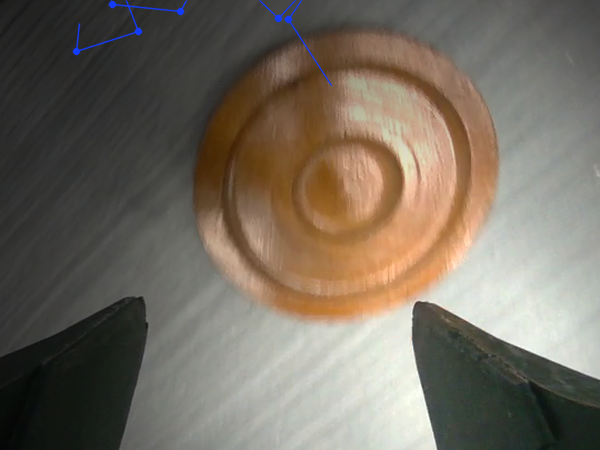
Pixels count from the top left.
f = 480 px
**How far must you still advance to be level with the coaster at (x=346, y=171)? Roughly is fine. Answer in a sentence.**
In the pointing direction, the distance still to close between the jaws and the coaster at (x=346, y=171) is 48 mm.

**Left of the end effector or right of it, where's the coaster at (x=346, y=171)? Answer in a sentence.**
From the hand's current position, the coaster at (x=346, y=171) is to the right.

